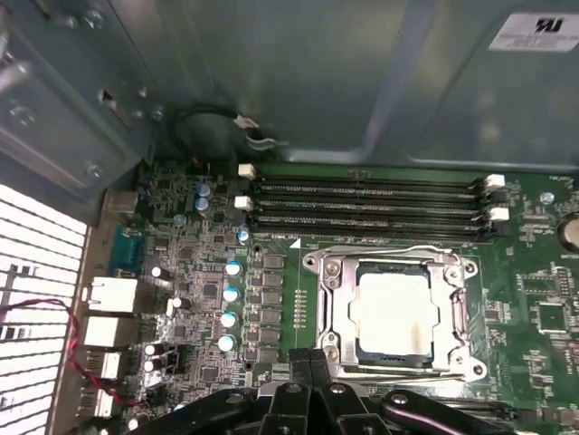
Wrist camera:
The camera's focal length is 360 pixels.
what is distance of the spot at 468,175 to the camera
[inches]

8.9 inches.

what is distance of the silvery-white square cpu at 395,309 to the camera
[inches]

7.8 inches.

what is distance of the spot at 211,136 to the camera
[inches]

7.9 inches.

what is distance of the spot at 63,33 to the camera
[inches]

4.6 inches.

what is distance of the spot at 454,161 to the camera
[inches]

8.7 inches.

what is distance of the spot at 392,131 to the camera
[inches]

7.7 inches.

